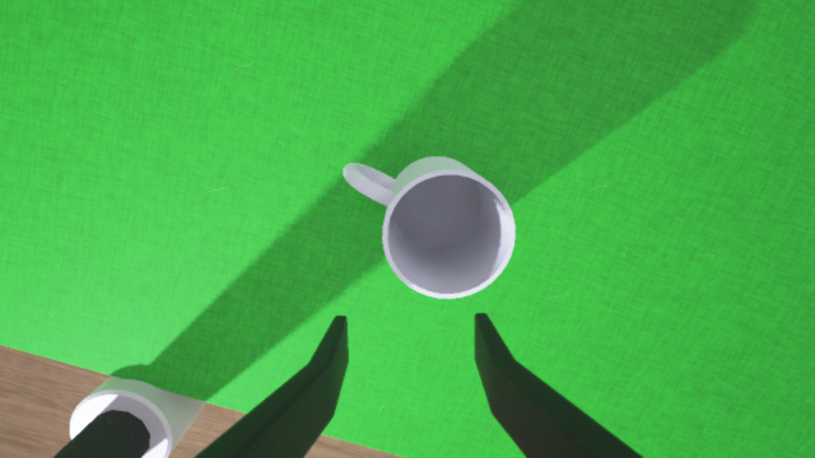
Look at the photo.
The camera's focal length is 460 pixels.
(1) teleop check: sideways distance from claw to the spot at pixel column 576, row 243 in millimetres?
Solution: The lateral move that lines the hand up with the spot at pixel column 576, row 243 is 142 mm right.
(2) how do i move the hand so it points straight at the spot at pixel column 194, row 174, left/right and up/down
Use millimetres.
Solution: The sideways and vertical offset from the gripper's axis to the spot at pixel column 194, row 174 is 174 mm left and 33 mm up.
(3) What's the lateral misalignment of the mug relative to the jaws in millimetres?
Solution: Taken left-right from the claw, the mug is located 26 mm right.
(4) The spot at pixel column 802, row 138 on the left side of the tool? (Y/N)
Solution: N
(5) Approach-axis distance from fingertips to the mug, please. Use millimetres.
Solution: The forward offset of the mug from the gripper's fingertips along the gripper's axis is 238 mm.
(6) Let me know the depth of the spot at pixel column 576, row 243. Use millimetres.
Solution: From the viewpoint of this photo, the spot at pixel column 576, row 243 is 386 mm away.
